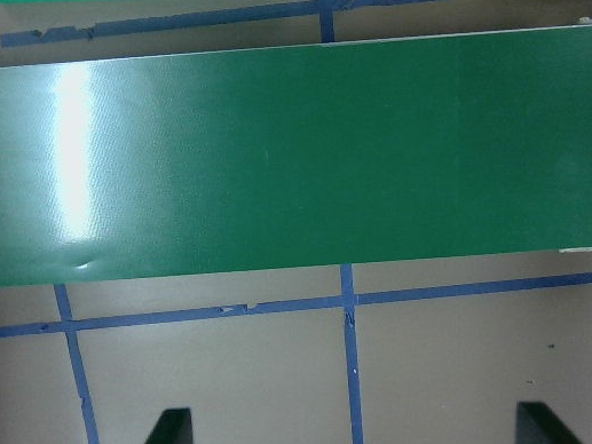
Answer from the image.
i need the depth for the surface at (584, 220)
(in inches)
14.2 inches

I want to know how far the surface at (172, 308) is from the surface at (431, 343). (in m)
0.229 meters

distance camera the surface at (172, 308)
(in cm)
46.4 centimeters

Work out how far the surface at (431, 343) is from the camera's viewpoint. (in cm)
46.6 centimeters

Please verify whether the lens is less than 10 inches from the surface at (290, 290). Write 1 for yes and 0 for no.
0

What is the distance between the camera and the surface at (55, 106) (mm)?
356 millimeters

